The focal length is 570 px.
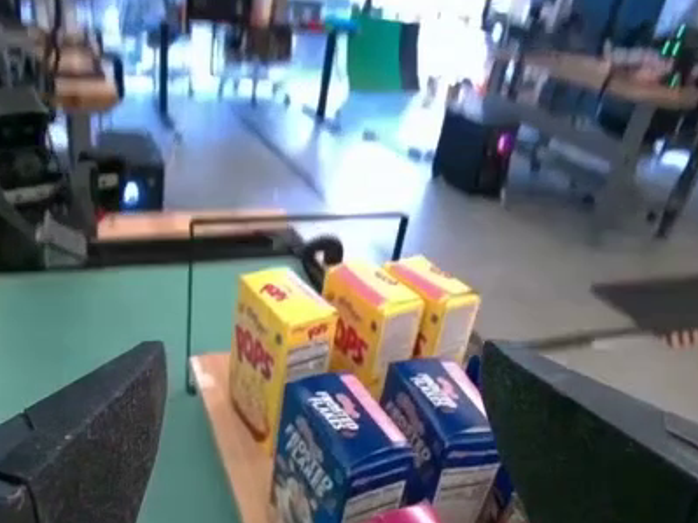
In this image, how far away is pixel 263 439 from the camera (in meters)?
0.456

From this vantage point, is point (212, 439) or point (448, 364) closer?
point (448, 364)

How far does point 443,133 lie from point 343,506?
12.734 feet

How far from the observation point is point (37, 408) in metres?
0.072

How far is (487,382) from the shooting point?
0.108 m

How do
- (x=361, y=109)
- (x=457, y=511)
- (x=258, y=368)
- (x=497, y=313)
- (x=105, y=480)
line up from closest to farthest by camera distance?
(x=105, y=480) → (x=457, y=511) → (x=258, y=368) → (x=497, y=313) → (x=361, y=109)

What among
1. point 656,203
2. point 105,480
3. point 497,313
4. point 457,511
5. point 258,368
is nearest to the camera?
point 105,480

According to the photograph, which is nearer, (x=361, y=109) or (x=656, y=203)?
(x=656, y=203)

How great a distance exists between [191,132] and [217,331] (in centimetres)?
360.8

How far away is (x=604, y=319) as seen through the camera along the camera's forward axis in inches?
108.95

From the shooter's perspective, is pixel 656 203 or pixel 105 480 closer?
pixel 105 480

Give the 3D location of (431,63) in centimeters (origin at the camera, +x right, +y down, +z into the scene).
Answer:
(59.7, -147.3, 437.3)

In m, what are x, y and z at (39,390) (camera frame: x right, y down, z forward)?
(-0.306, 0.128, 0.525)

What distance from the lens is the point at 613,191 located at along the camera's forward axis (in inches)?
141.13

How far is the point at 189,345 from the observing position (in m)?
0.624

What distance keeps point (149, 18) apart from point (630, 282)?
322.8cm

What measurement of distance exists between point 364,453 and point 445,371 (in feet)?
0.330

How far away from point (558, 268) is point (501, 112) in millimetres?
1276

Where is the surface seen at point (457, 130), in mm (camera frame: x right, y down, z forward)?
(704, -868, 3901)

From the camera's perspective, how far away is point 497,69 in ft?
13.078

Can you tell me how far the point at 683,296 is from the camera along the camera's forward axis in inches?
122.18

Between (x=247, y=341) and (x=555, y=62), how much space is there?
12.184 feet

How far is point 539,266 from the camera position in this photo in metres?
3.165
